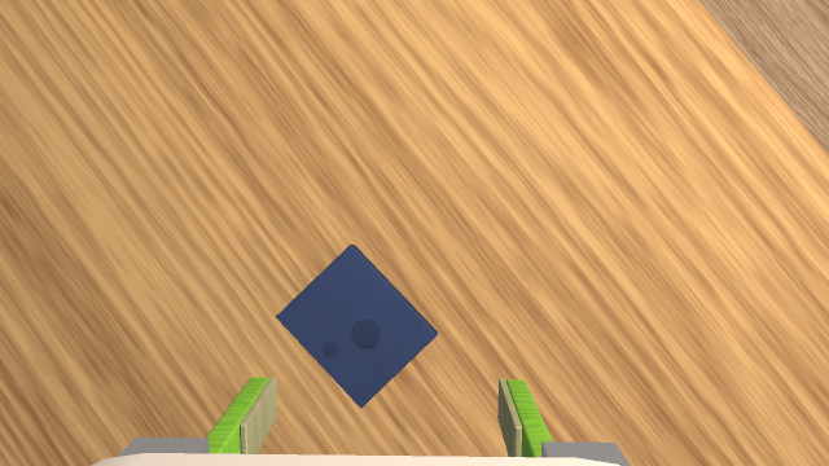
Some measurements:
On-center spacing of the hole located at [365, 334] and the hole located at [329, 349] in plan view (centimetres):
2.1cm
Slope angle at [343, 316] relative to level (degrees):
0 degrees
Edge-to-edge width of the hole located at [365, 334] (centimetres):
1.6cm
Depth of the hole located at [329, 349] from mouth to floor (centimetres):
0.4cm
